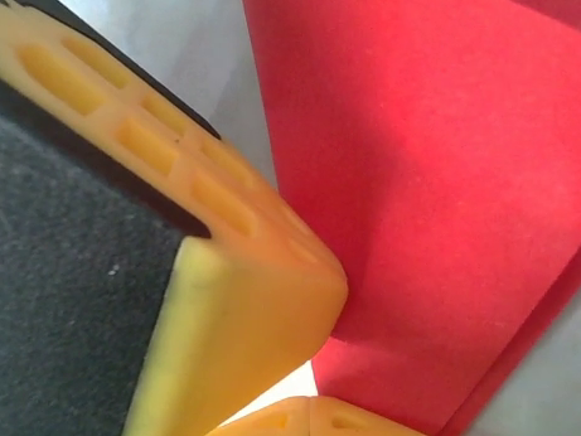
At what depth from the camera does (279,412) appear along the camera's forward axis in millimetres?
82

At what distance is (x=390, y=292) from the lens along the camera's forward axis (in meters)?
0.085

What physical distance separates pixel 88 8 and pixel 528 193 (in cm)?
13.0

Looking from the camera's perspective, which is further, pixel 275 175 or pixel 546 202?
pixel 275 175

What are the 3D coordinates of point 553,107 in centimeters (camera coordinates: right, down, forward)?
(3.8, -1.6, 7.0)

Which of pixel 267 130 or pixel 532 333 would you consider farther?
pixel 267 130

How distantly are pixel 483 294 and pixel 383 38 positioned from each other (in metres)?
0.047

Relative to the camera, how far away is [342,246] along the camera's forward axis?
9.1cm

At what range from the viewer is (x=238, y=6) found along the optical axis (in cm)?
10.9

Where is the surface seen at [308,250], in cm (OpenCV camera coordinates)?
(0.3, 0.5, 7.9)

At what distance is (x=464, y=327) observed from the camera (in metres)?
0.077

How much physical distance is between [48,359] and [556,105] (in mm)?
72

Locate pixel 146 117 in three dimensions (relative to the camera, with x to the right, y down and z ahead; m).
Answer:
(-0.019, -0.013, 0.066)

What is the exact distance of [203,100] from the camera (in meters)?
0.115

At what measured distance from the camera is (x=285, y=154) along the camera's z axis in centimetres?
10.0

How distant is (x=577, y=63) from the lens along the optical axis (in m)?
0.068

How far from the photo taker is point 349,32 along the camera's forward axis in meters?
0.091

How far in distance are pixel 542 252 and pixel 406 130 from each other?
0.030 meters

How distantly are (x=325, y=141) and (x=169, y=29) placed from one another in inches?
2.19

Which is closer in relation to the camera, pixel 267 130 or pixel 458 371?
pixel 458 371

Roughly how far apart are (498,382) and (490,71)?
4.8cm
